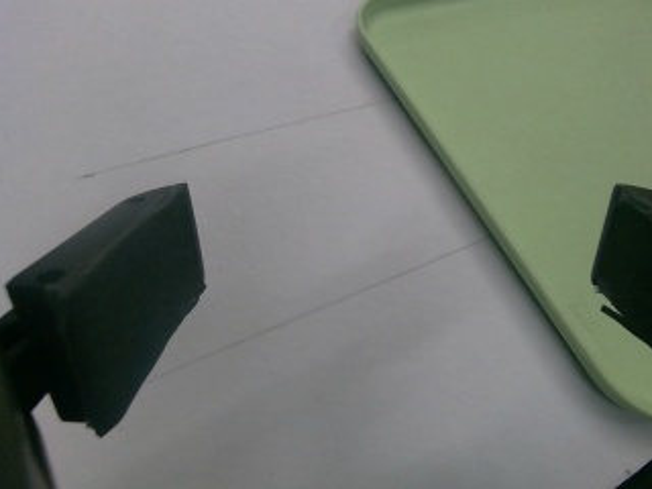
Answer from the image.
From the lens, pixel 441,296 is about 24.3 cm away.
The difference in camera distance, pixel 589,216 minus pixel 129,210, is 19.2 cm.
The estimated distance from pixel 441,296 to pixel 589,216 is 11.8 cm.
Measured in 3D, the distance from pixel 555,192 to pixel 210,229 is 21.6 cm.
The picture puts pixel 251,206 at a depth of 25.9 cm.
